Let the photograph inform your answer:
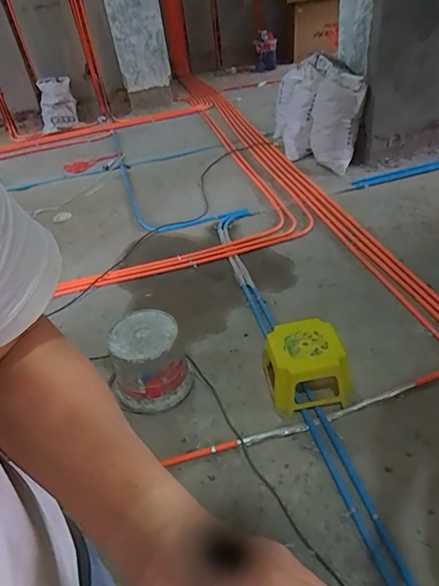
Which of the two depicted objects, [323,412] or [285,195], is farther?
[285,195]

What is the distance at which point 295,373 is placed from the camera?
1.35 meters

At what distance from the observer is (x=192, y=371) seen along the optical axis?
1.59 metres

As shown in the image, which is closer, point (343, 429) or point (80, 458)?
point (80, 458)

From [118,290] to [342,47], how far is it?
177.8 cm

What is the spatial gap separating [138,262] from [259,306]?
2.672 ft

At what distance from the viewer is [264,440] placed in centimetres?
141.2

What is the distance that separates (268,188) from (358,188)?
0.54 m

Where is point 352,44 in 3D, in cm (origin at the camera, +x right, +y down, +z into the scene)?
(70.2, -131.0, 226.3)

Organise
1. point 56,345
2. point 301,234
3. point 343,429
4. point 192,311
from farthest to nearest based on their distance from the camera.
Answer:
point 301,234 > point 192,311 > point 343,429 > point 56,345

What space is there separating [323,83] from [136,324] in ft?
5.51

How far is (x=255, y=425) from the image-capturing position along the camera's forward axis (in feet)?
4.69

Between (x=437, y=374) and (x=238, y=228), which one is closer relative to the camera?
(x=437, y=374)

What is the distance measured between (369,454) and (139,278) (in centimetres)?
131.0

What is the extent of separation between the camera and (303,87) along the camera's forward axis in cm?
258.6

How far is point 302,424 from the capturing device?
1.41 meters

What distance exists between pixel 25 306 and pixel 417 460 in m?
1.32

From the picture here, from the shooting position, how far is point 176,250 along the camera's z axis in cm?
233.1

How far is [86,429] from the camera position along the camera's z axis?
287mm

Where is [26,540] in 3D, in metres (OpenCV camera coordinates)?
(-0.128, 0.165, 0.285)

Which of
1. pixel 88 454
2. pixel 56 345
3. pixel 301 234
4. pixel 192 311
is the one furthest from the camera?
pixel 301 234

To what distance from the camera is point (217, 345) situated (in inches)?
68.34

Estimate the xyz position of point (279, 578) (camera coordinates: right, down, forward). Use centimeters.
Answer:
(2.9, 13.7, 20.6)
